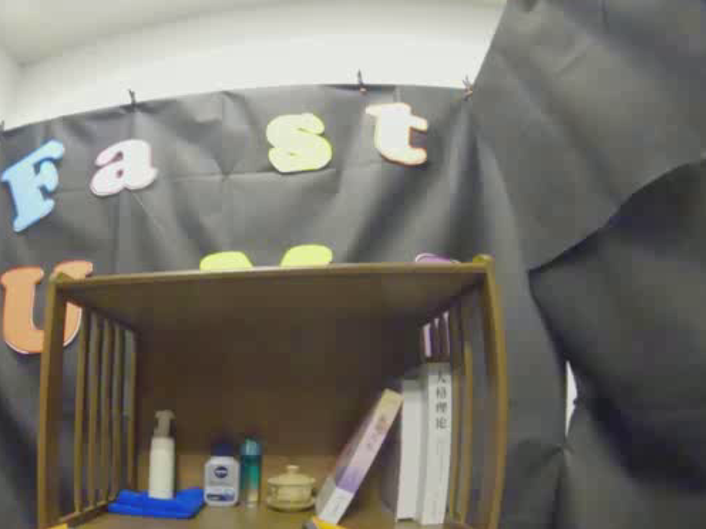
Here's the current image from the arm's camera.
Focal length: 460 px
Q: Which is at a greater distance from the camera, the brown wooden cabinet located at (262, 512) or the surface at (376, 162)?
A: Probably the surface at (376, 162).
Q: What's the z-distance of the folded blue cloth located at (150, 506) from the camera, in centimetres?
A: The depth is 55.7 centimetres.
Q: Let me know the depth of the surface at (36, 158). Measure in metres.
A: It's about 1.363 metres away.
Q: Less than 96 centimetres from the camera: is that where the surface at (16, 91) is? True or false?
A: False.
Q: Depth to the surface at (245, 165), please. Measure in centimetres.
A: That's 146.3 centimetres.
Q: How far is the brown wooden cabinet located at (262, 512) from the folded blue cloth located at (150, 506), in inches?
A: I'd say 7.4 inches.
